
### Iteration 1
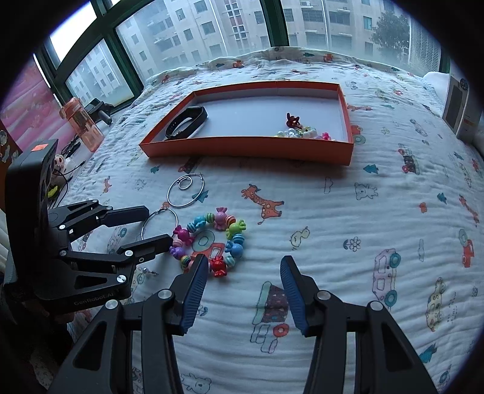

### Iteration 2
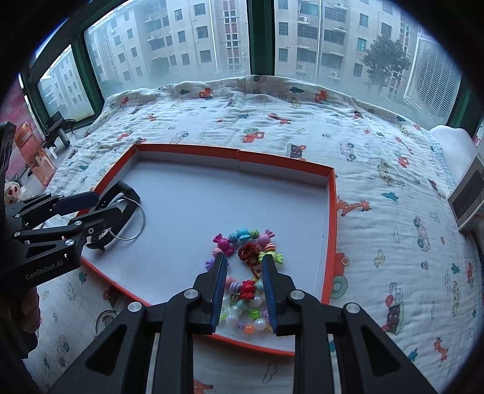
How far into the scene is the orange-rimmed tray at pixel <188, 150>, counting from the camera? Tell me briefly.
Estimated at 24.1 cm.
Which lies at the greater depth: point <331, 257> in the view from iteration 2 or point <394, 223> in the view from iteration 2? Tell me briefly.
Point <394, 223> in the view from iteration 2 sits farther back.
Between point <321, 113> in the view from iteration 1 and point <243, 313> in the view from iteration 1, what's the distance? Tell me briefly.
Roughly 27.8 cm.
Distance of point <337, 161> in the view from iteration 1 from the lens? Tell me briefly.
It's roughly 17.0 cm from the lens.
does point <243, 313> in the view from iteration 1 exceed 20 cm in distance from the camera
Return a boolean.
False
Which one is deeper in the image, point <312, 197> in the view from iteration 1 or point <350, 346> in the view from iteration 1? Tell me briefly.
Point <312, 197> in the view from iteration 1 is farther.
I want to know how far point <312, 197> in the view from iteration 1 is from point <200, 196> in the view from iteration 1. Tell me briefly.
It comes to 11.7 cm.
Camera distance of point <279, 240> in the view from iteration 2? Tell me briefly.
Around 17.6 cm.
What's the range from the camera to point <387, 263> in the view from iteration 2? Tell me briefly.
15.0 cm, roughly.
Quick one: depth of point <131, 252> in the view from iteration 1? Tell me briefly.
It's about 13.1 cm away.
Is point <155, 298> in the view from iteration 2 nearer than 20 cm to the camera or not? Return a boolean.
True
